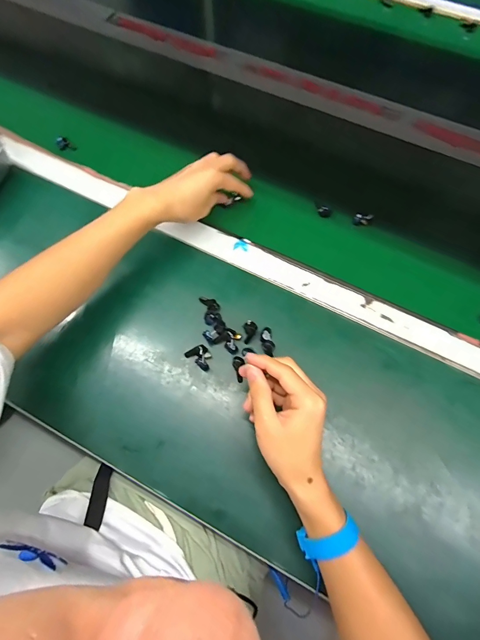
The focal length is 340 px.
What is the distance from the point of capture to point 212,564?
50.3 cm

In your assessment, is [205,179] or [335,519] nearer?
[335,519]

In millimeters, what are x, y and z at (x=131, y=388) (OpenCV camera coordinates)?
(-136, 86, 428)

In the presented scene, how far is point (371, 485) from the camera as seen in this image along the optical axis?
1.261ft

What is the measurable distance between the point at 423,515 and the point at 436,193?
2.042 feet

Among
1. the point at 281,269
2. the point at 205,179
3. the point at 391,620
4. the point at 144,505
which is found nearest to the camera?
the point at 391,620

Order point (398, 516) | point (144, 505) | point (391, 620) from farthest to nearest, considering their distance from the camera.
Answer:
point (144, 505)
point (398, 516)
point (391, 620)

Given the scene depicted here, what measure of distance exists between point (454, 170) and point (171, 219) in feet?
1.964

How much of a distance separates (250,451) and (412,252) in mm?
597

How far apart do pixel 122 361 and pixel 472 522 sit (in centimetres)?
43.9

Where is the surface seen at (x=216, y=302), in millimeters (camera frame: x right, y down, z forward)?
(-32, -24, 460)

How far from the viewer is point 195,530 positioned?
0.520 meters

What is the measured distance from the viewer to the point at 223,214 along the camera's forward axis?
0.806m

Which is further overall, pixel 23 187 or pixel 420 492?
pixel 23 187

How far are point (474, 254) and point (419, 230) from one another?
0.391 ft

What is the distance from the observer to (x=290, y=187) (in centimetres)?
81.3

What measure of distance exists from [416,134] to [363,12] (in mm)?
353

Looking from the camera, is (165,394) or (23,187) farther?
(23,187)

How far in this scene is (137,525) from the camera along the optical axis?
1.651ft

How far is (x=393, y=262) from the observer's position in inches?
30.61

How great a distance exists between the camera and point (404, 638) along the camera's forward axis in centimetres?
28.9

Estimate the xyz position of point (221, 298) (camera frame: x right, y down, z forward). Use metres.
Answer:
(-0.026, -0.029, 0.472)

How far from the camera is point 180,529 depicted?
517 mm
